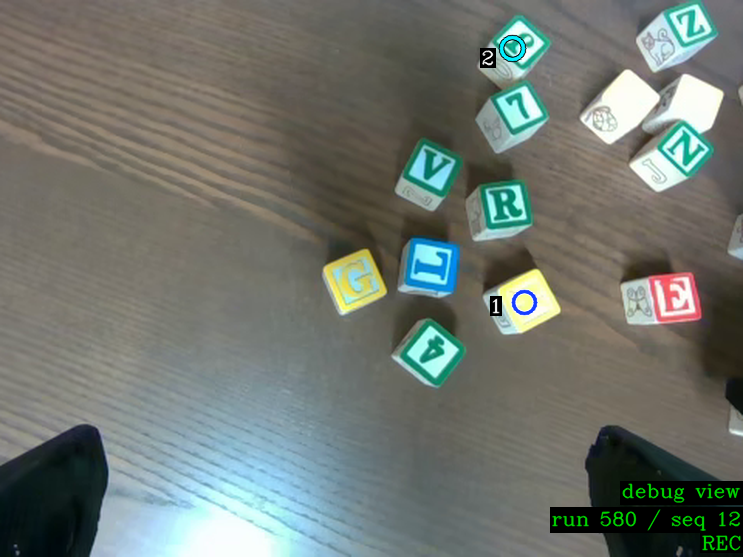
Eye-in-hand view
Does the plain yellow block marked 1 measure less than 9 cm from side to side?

yes

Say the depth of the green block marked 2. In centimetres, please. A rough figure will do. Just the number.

33

